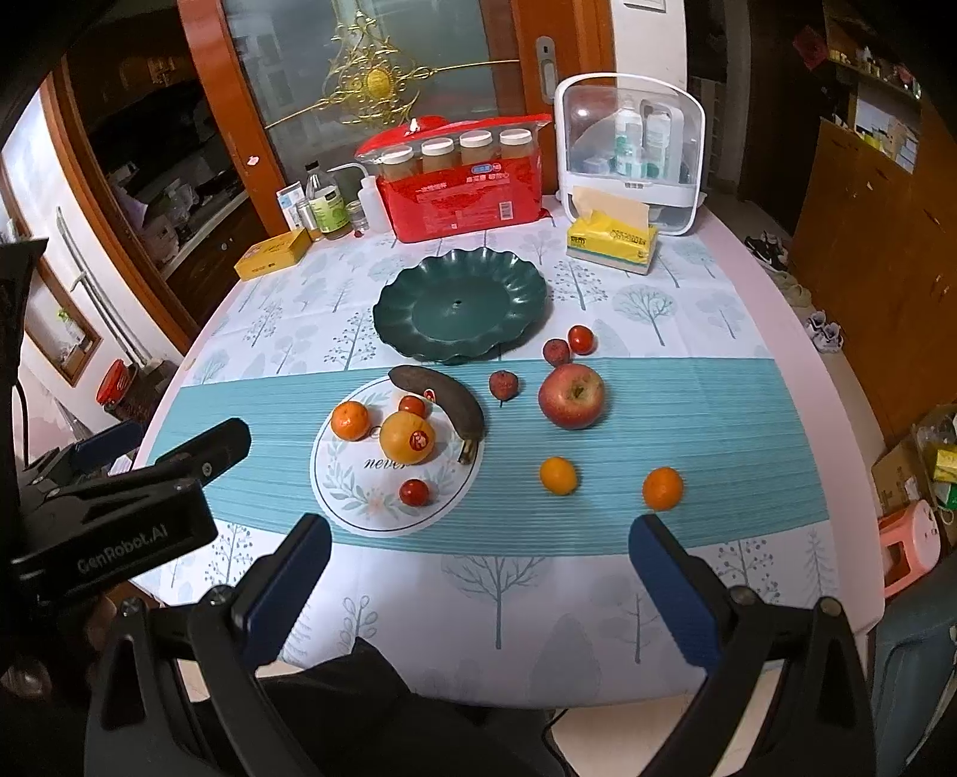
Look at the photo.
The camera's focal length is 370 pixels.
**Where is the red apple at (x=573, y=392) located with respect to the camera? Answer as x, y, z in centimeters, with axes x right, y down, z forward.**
(8.7, -1.8, 33.2)

